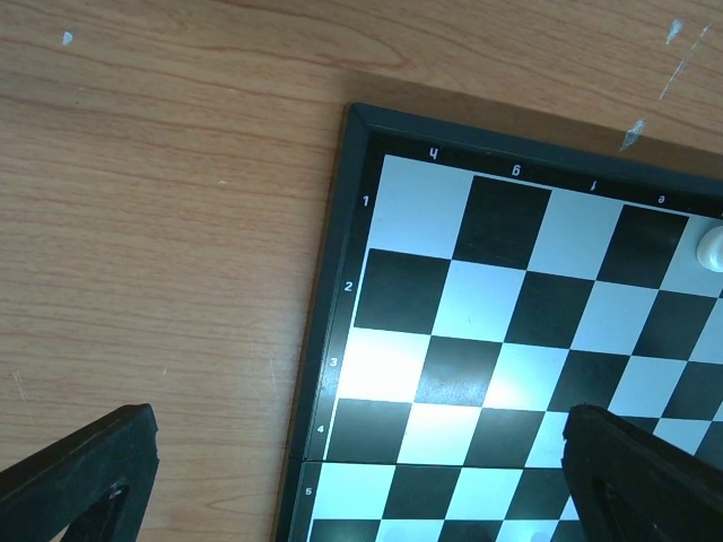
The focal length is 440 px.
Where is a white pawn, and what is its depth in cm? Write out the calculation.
Location: (712, 243)
Edges: (710, 230), (710, 269)
Apparent size = 269 − 230 = 39 px
Physical size ≈ 1.6 cm
Distance = focal length × physical size ÷ apparent size = 440 × 1.6 ÷ 39 = 18.1 cm
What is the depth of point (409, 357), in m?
0.176
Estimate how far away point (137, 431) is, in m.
0.087
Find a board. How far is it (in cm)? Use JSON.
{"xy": [511, 281], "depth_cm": 17.1}
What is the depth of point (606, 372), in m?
0.194
